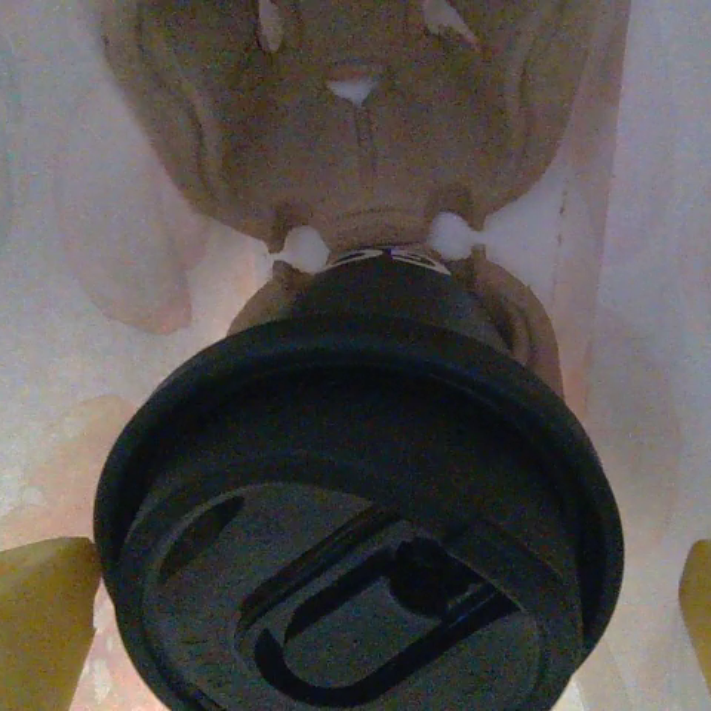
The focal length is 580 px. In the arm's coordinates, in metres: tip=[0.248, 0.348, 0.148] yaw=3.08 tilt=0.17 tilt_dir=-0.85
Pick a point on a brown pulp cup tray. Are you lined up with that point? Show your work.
Brown pulp cup tray: pixel (354, 117)
Going straight down, the gripper lands at: (393, 568)
Gap right in the image ≈ -0.016 m
Gap up in the image ≈ 0.071 m
Image right, in the arm's axes = (cos(yaw), sin(yaw)) = (cos(3.08), sin(3.08)) = (-0.998, 0.062)
Image up, in the arm's axes = (-sin(yaw), cos(yaw)) = (-0.062, -0.998)
Move = gap right · image right + gap up · image up = -0.016 · (-0.998, 0.062) + 0.071 · (-0.062, -0.998) = (0.012, -0.072) m
New position = tip + move = (0.248, 0.348) + (0.012, -0.072) = (0.260, 0.276) m
Distance to move = √(0.012² + (-0.072)²) = 0.073 m
Lined up (within 0.02 m)? 0.073 ≥ 0.02, so no
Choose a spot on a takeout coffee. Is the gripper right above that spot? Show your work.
Takeout coffee: pixel (354, 502)
Going straight down, the gripper lands at: (393, 568)
Gap right in the image ≈ -0.002 m
Gap up in the image ≈ 0.022 m
Image right, in the arm's axes = (cos(yaw), sin(yaw)) = (cos(3.08), sin(3.08)) = (-0.998, 0.062)
Image up, in the arm's axes = (-sin(yaw), cos(yaw)) = (-0.062, -0.998)
Move = gap right · image right + gap up · image up = -0.002 · (-0.998, 0.062) + 0.022 · (-0.062, -0.998) = (0.001, -0.022) m
New position = tip + move = (0.248, 0.348) + (0.001, -0.022) = (0.249, 0.326) m
Distance to move = √(0.001² + (-0.022)²) = 0.022 m
Lined up (within 0.02 m)? 0.022 ≥ 0.02, so no
